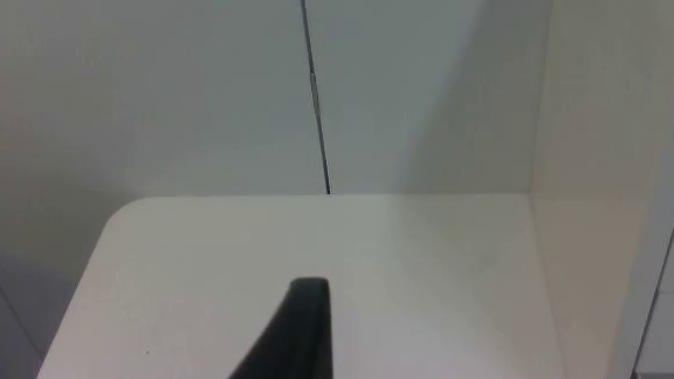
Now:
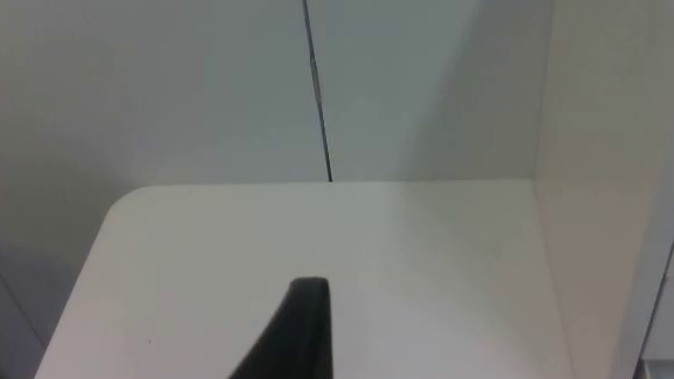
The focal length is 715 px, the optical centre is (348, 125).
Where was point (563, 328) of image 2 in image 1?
[558, 341]
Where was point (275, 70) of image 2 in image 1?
[274, 83]
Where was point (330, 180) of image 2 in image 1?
[328, 192]
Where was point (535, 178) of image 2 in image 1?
[531, 192]
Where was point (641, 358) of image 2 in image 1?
[635, 371]
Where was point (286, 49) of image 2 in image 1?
[285, 63]
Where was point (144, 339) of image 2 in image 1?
[141, 350]
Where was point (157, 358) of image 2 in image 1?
[154, 369]
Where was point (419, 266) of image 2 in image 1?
[416, 278]
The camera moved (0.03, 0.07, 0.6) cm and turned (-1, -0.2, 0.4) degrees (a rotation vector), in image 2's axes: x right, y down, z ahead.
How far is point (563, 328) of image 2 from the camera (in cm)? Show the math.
Same point in image 1: (558, 341)
Lens distortion: small
With the camera's turn undone = (558, 341) rotated by (1, 0.2, -0.4) degrees = (561, 326)
Shift in x = 561 - 563 = -2 px, too small to triangulate
Depth ≈ 55.6 cm
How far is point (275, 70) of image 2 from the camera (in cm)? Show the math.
Same point in image 1: (274, 83)
Lens distortion: small
With the camera's turn undone = (274, 83) rotated by (1, 0.2, -0.4) degrees = (276, 71)
Shift in x = 276 - 275 = 1 px, too small to triangulate
Depth ≈ 62.2 cm
